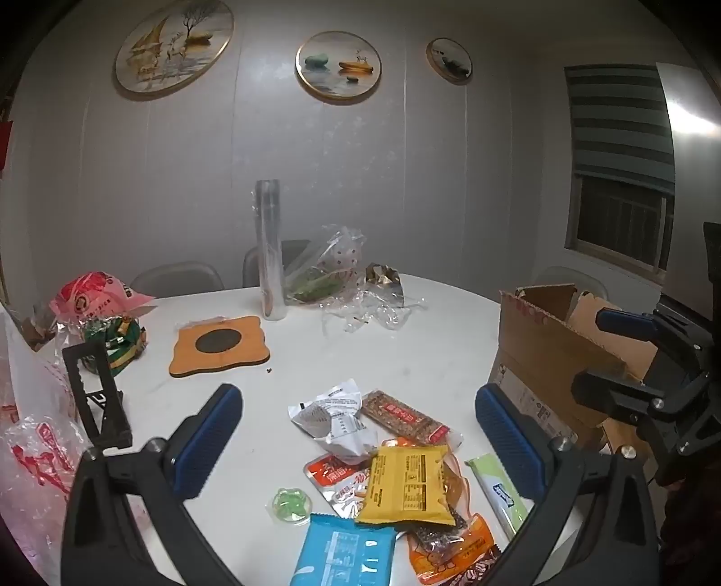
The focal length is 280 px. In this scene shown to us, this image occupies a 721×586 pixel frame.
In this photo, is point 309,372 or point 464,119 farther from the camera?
point 464,119

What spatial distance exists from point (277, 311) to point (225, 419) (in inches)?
19.51

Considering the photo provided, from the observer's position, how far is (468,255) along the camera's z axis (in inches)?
58.76

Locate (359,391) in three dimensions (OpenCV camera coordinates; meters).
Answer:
(0.000, 0.121, 0.374)

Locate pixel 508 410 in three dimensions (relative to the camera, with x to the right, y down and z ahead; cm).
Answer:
(5.3, 3.8, 8.3)

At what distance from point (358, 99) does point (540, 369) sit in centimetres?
124.5

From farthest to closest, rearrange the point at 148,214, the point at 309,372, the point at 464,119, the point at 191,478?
the point at 464,119 > the point at 148,214 > the point at 309,372 > the point at 191,478

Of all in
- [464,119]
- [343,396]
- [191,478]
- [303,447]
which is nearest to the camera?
[191,478]

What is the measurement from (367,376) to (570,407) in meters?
0.29

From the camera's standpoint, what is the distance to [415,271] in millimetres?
1406

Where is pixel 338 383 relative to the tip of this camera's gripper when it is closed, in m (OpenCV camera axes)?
(-0.030, 0.078, 0.258)

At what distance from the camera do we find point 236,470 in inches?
9.20

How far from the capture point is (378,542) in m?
0.15

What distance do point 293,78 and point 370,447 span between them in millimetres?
1278

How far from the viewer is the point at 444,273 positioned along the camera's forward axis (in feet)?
4.84

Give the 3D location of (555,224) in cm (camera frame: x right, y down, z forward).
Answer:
(136.5, -56.1, 150.4)

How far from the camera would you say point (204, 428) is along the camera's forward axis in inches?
2.92

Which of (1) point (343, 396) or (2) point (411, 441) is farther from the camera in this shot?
(1) point (343, 396)

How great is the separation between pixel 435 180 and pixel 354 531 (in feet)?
4.62

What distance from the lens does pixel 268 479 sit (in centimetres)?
23.0

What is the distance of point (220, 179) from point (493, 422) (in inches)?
45.96

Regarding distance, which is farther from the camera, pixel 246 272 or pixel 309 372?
pixel 246 272

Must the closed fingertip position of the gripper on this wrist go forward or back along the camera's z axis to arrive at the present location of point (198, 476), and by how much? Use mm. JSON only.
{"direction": "back", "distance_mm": 67}

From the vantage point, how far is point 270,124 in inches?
35.67

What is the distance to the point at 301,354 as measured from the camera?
0.45 m

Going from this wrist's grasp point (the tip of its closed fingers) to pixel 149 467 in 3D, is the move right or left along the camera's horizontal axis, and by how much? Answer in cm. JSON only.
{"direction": "left", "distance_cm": 5.9}

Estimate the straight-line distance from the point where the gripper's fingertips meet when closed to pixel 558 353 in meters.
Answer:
0.18
